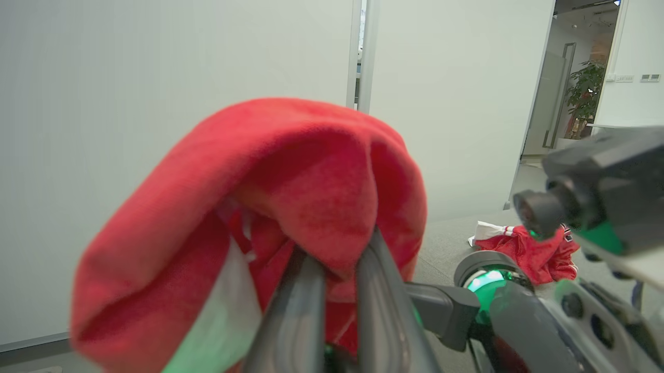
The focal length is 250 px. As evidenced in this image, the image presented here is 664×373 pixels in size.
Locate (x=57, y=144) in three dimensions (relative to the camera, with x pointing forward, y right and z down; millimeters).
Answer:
(522, -605, -117)

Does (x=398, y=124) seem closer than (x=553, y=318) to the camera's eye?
No

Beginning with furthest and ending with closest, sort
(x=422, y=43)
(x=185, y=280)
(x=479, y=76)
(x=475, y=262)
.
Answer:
(x=479, y=76)
(x=422, y=43)
(x=475, y=262)
(x=185, y=280)

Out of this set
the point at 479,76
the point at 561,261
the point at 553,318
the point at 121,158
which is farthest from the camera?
the point at 479,76

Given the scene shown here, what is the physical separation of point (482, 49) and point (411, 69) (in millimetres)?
372

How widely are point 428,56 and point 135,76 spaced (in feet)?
2.86

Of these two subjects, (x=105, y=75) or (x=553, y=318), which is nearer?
(x=553, y=318)

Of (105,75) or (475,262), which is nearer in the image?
(475,262)

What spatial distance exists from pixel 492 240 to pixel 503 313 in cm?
47.7

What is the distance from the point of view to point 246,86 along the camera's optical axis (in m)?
0.66

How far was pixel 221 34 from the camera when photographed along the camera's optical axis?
59.7 cm

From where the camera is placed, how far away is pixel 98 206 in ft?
1.93

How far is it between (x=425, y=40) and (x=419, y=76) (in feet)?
0.38

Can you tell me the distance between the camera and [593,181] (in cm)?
7.6

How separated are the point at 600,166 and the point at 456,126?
1085mm

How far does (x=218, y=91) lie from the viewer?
0.63m

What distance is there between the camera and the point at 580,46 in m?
3.53

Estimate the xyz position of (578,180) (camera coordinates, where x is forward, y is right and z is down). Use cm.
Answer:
(8.0, 8.1, -0.6)

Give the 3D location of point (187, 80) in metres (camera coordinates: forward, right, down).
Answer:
(0.595, -0.350, -0.282)

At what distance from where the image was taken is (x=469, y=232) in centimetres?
66.5

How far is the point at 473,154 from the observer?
3.702 ft

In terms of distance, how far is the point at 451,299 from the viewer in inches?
4.95

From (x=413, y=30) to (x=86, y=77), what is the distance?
2.951ft
